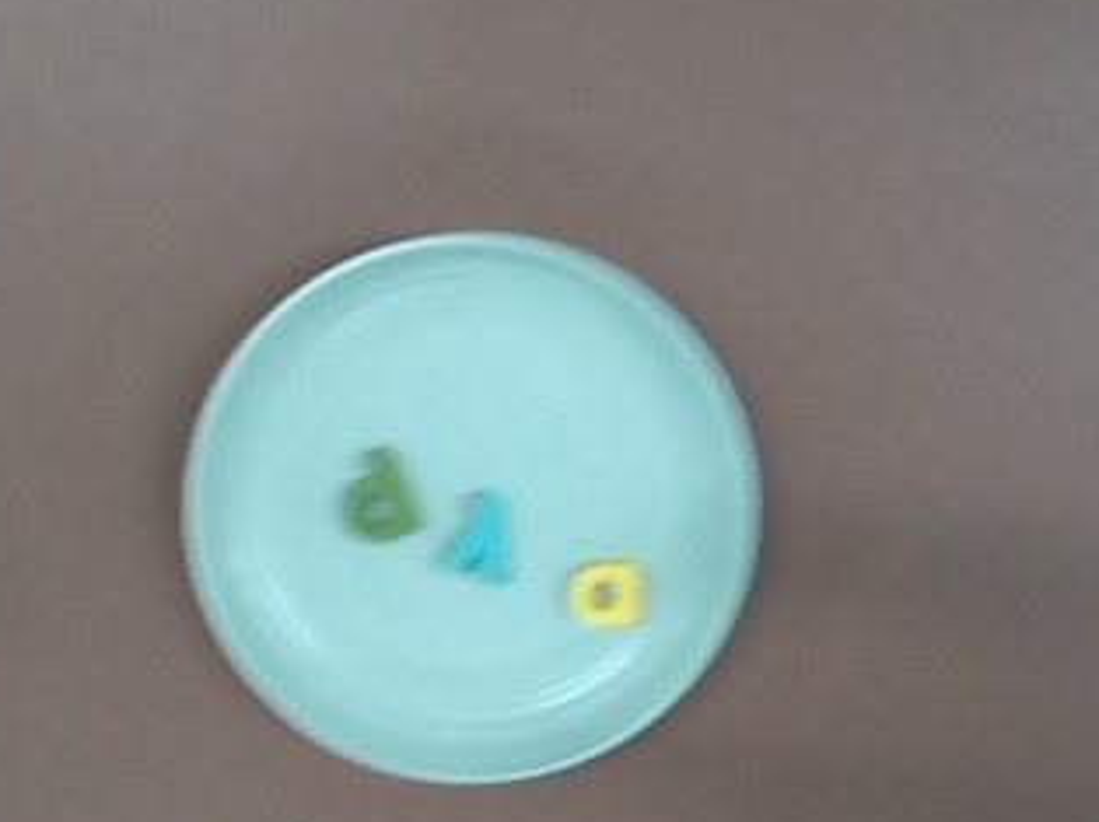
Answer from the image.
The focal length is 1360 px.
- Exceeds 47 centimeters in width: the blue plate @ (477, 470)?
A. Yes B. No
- B. No
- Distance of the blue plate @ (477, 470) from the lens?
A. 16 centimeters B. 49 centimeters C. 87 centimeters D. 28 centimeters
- B. 49 centimeters
